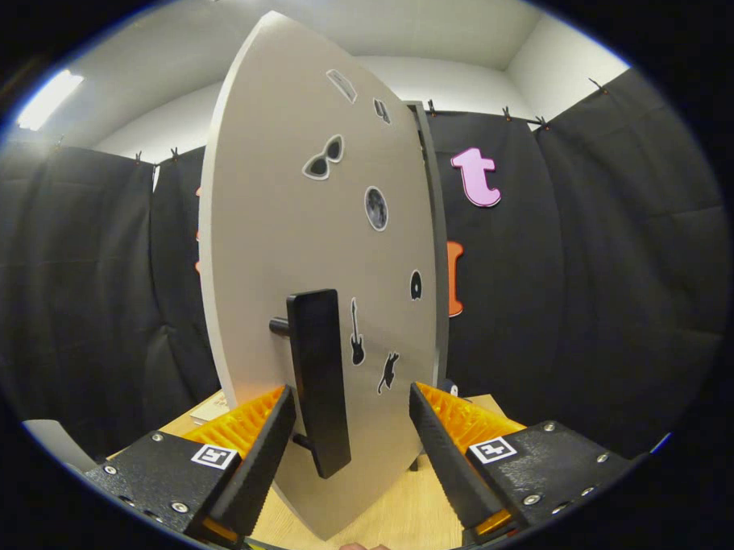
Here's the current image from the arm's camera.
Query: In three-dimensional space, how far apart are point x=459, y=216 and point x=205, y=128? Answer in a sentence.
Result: Measured in 3D, the distance from point x=459, y=216 to point x=205, y=128 is 1399 mm.
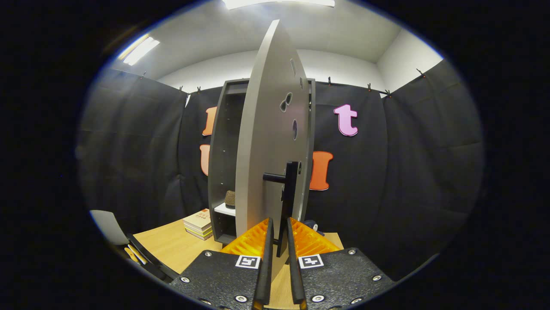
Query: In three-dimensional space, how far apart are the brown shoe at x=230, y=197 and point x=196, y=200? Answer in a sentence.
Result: Measured in 3D, the distance from the brown shoe at x=230, y=197 to point x=196, y=200 is 761 mm.
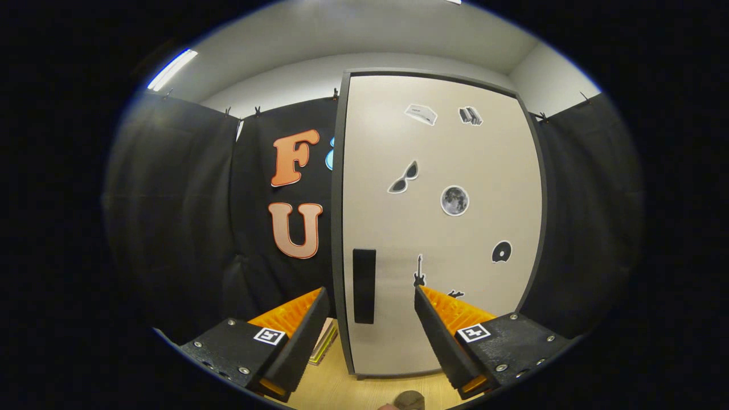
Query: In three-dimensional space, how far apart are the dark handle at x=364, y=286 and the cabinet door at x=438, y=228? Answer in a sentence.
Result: Measured in 3D, the distance from the dark handle at x=364, y=286 to the cabinet door at x=438, y=228 is 146 mm.
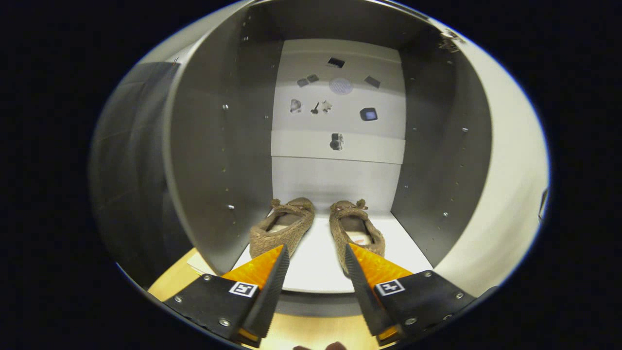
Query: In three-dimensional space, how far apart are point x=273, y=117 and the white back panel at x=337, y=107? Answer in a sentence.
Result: Measured in 3D, the distance from point x=273, y=117 to the white back panel at x=337, y=107 is 159 mm.
